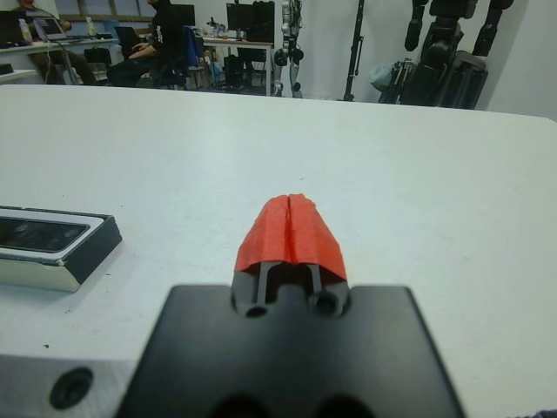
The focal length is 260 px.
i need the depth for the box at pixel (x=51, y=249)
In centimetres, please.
14
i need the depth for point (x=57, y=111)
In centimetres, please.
43
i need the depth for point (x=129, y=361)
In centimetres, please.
11
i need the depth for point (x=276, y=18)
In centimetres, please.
209
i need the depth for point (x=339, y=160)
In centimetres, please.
31
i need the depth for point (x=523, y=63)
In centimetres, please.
159
